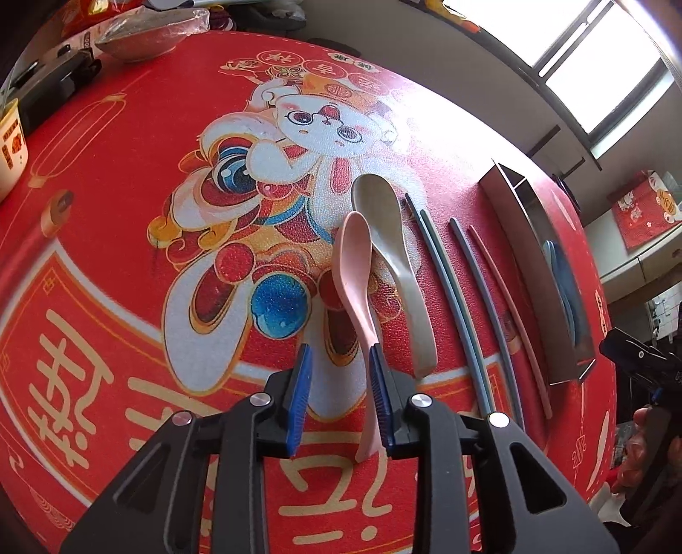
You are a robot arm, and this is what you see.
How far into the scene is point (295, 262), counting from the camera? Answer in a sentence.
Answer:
The depth is 16.1 cm.
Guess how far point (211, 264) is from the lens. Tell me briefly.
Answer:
14.2 cm, roughly.
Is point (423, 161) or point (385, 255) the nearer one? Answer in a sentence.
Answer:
I'd say point (385, 255).
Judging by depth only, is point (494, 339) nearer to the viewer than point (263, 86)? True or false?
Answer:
true
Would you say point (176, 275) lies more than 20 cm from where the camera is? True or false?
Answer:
false
